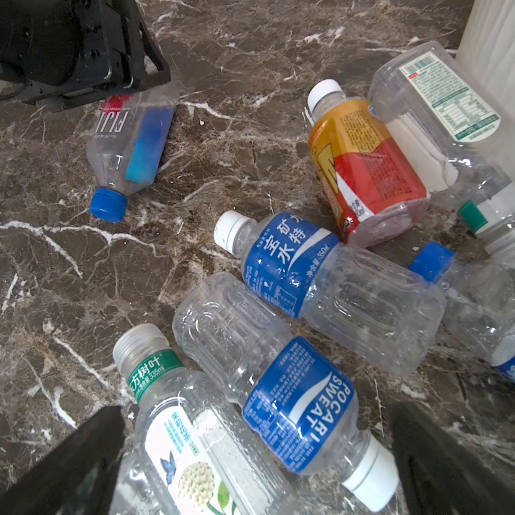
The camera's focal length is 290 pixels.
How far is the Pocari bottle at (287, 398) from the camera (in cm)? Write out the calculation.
Real size ~ 6.0 cm
Edges: (253, 429), (329, 361)
Size in the image = sqrt((329 - 253)**2 + (429 - 361)**2) = 102 px
Distance = focal length * real size / size in the image = 290 * 6.0 / 102 = 17.1 cm
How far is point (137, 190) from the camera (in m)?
0.316
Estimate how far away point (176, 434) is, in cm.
17.5
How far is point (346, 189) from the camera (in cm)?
20.1
